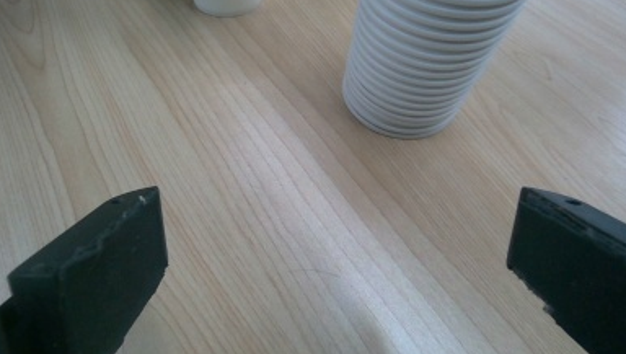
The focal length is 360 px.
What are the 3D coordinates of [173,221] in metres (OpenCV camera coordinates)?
(-0.070, 0.022, 0.175)

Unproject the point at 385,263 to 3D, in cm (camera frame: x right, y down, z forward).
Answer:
(3.5, 4.1, 17.1)

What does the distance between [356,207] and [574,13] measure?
10.01 inches

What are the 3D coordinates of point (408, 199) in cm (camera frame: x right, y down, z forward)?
(5.0, 1.2, 18.9)

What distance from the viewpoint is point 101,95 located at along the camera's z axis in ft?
0.698

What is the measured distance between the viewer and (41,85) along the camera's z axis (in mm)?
214

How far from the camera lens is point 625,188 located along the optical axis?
20.1cm

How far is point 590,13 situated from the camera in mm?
284

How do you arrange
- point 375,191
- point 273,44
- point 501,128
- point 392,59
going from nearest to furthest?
1. point 392,59
2. point 375,191
3. point 501,128
4. point 273,44

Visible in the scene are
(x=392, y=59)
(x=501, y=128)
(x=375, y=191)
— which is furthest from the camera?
(x=501, y=128)

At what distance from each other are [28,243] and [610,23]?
1.352ft

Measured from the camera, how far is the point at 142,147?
0.195m

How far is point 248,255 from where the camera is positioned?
0.169 meters

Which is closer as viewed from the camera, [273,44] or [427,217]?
[427,217]

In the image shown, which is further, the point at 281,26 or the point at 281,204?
the point at 281,26

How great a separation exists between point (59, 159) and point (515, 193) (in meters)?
0.250

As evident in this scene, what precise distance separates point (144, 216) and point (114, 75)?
18.4 centimetres

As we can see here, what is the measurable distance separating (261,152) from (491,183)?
0.422 feet

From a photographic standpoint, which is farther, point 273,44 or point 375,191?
point 273,44

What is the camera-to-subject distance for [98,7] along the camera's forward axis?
0.837 feet

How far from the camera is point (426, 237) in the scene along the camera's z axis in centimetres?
17.9

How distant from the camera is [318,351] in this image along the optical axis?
0.150 m

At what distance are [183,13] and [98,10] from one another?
6.2 cm
